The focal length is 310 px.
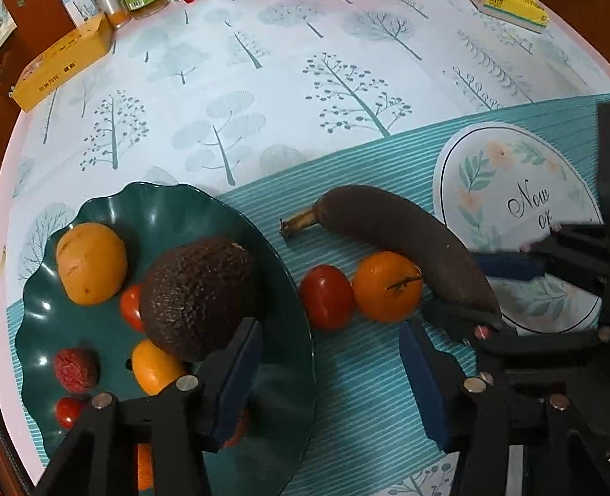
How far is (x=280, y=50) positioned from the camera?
27.1 centimetres

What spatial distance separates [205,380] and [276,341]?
0.283 feet

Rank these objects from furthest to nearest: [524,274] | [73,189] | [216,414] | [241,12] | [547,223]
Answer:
[241,12], [73,189], [547,223], [524,274], [216,414]

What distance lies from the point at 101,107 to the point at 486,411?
403mm

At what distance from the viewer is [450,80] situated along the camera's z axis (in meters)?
0.252

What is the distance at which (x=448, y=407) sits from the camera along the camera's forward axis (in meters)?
0.066

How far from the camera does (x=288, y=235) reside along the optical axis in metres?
0.193

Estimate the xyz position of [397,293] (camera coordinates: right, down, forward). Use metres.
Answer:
(0.047, 0.024, 0.152)

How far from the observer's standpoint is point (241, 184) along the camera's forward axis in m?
0.215

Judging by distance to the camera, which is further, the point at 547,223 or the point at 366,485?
the point at 547,223

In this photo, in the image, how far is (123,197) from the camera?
189 mm

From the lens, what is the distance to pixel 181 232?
0.190 metres

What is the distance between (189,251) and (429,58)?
306 millimetres

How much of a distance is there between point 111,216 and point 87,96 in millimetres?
233

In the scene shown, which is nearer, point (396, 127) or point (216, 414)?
point (216, 414)

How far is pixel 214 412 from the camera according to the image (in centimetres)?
6.7

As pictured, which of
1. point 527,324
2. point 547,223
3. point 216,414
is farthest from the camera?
point 547,223

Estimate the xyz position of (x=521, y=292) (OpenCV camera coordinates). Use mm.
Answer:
(156, 32, 179)

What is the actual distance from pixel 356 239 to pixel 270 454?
14.2 centimetres

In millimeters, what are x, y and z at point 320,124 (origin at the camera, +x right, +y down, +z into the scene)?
(12, -100, 232)

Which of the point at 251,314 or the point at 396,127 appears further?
the point at 396,127

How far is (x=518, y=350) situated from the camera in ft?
0.339

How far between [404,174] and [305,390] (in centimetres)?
16.3
